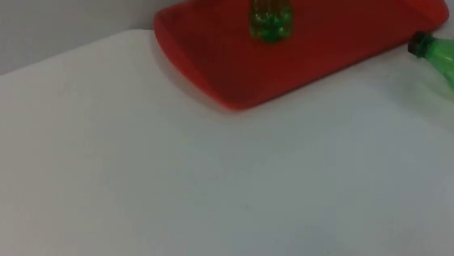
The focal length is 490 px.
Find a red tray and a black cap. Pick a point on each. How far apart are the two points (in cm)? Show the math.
Red tray: at (345, 25), depth ≈ 70.3 cm
Black cap: at (419, 44), depth ≈ 60.9 cm
Difference in the image plane ≈ 9.1 cm
Depth difference = 70.3 - 60.9 = 9.4 cm
Distance = √(difference in the image plane² + depth difference²) = √(9.1² + 9.4²) = 13.1 cm
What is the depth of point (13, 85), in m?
0.67
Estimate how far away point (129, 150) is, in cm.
57.6
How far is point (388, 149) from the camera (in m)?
0.55
